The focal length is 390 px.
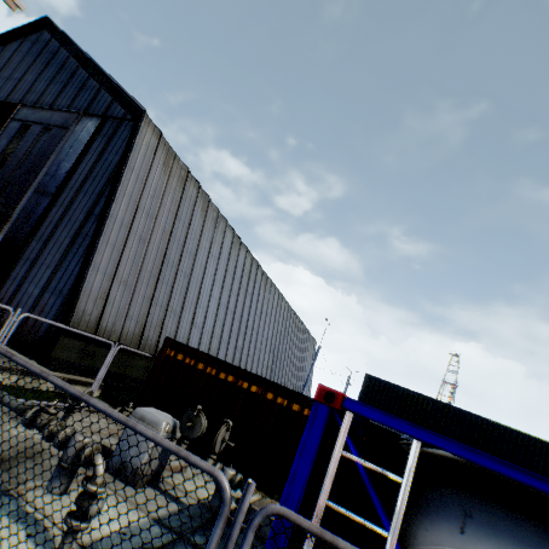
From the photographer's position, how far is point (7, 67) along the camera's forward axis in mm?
21705

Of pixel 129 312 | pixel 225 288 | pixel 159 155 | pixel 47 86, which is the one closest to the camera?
pixel 129 312

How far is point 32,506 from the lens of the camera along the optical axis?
5665mm

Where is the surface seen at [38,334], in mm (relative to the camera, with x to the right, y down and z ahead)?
(-8700, 2157, 13953)

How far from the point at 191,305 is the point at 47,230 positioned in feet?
27.8

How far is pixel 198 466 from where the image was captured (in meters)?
2.87

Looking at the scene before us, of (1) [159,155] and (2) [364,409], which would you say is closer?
(2) [364,409]

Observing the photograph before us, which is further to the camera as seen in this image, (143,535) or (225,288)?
(225,288)

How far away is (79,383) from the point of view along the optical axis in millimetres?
13495

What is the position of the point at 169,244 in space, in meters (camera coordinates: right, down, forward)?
(-5.24, -1.53, 18.96)

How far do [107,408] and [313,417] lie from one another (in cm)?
171

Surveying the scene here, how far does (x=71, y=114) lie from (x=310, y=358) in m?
45.0

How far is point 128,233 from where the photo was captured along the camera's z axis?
16.0m

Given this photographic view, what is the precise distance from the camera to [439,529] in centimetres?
281

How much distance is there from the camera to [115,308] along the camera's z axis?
1565 centimetres

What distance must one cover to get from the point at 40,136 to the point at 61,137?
164cm

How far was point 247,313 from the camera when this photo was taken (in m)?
30.4

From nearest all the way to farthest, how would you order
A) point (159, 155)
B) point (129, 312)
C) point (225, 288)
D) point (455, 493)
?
1. point (455, 493)
2. point (129, 312)
3. point (159, 155)
4. point (225, 288)

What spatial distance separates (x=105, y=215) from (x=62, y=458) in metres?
11.9

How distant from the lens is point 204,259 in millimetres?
22938

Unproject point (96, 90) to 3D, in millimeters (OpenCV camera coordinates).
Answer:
(-8991, -9308, 18565)

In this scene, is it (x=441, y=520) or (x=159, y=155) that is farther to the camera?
(x=159, y=155)

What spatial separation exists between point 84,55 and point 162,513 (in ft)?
72.5
